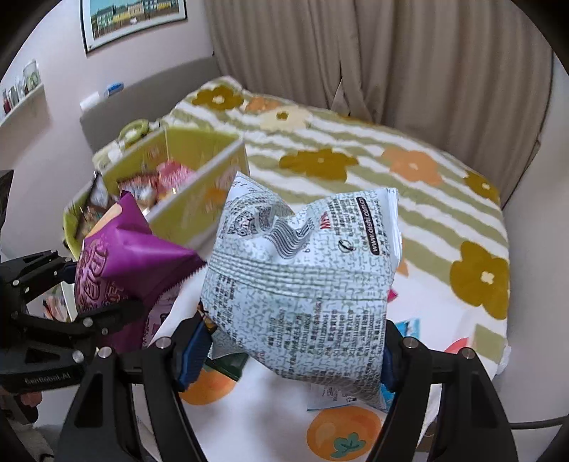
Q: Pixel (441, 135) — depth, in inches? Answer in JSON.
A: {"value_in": 34.3}
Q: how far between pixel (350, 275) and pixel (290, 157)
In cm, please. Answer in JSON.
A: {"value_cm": 79.7}
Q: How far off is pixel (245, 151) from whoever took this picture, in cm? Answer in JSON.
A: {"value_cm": 32.2}
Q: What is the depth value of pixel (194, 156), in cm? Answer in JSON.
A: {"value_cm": 41.2}
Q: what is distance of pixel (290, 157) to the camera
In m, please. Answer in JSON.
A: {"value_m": 0.802}
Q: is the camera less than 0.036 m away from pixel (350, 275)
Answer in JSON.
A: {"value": false}
